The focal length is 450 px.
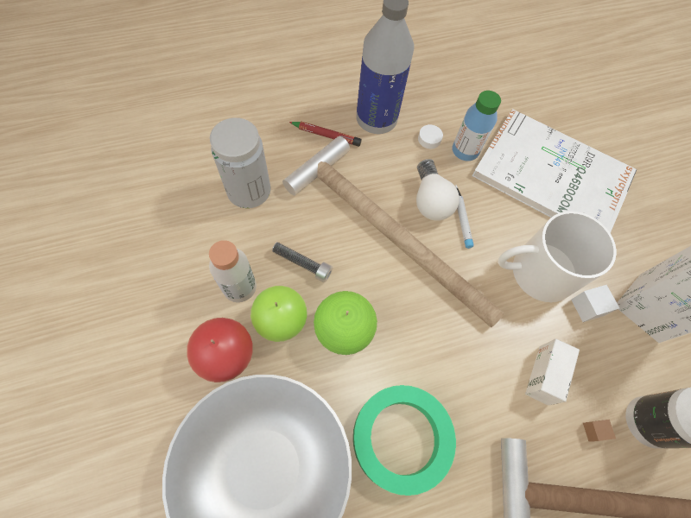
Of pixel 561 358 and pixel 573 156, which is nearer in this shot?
pixel 561 358

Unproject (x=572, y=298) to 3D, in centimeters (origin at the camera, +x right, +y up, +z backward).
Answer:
(30.3, -5.3, -59.7)

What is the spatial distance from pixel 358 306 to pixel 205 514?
26.9 cm

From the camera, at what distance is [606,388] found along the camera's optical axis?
0.55 metres

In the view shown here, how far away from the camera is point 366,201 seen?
612 mm

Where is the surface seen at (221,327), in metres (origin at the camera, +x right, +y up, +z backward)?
(-0.137, -0.076, -0.494)

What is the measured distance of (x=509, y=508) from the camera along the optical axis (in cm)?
47.5

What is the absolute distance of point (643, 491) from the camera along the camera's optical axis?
0.51m

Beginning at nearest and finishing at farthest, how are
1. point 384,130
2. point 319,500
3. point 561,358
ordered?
point 319,500 → point 561,358 → point 384,130

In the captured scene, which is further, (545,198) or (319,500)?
(545,198)

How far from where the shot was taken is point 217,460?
19.45 inches

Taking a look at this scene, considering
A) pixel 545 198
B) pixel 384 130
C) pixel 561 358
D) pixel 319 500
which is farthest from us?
pixel 384 130

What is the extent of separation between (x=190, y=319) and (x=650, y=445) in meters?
0.57

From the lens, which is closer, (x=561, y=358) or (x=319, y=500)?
(x=319, y=500)

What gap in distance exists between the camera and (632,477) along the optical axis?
512 mm

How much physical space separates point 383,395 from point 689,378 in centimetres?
39.2

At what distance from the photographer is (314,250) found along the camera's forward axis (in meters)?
0.61

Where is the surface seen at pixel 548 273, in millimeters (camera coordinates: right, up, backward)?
(243, -17, -536)

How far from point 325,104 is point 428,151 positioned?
18.0 cm

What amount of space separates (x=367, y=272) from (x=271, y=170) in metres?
0.21

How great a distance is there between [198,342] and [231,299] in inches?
3.44

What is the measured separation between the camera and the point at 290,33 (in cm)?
76.8

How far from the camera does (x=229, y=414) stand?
0.51 m
